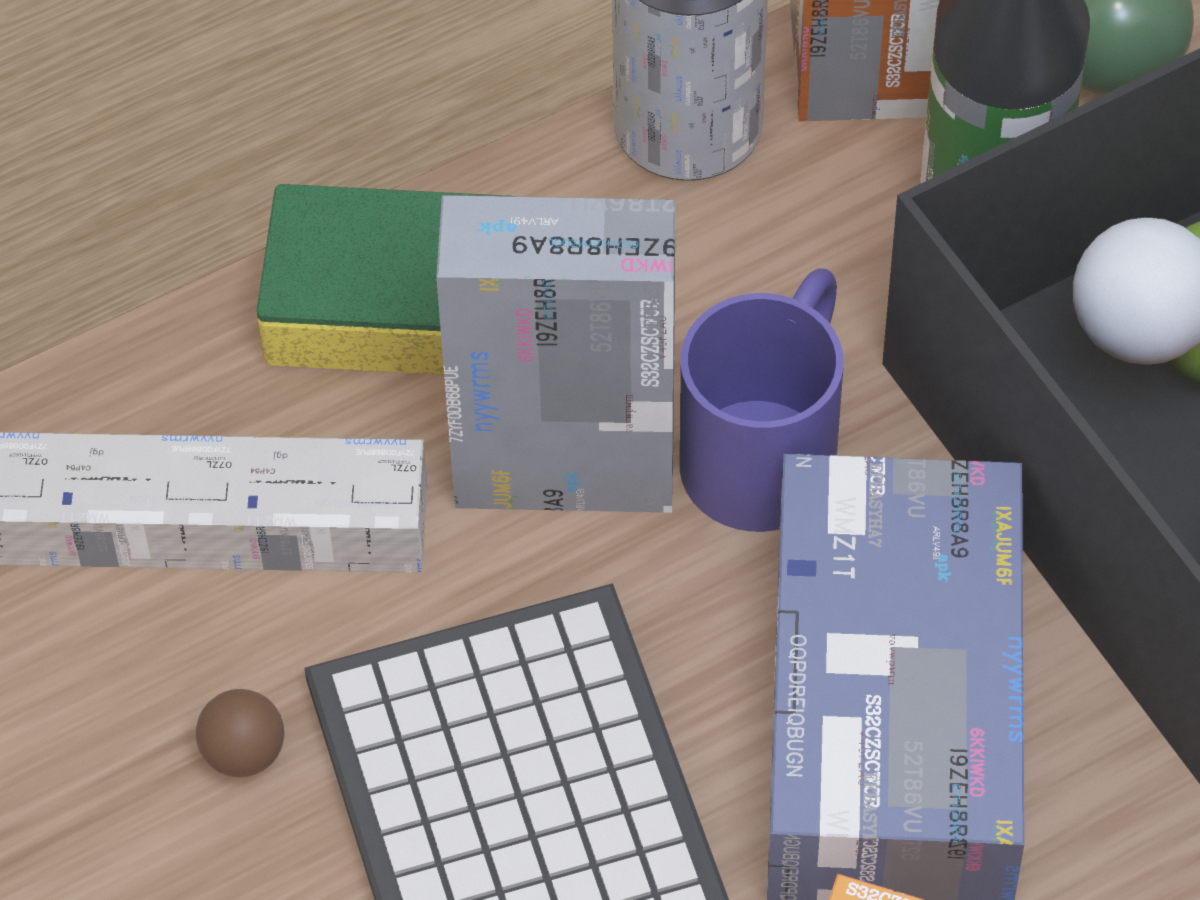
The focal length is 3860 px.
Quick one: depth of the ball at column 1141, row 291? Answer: 153cm.
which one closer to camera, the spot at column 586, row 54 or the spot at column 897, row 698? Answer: The spot at column 897, row 698.
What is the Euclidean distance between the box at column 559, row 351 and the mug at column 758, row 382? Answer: 14cm.
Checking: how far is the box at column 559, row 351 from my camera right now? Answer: 151cm.
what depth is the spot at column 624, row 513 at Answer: 160cm.
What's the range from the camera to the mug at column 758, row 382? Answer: 162cm.
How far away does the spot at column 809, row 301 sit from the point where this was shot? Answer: 158cm.
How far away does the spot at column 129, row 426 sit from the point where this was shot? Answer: 163cm.
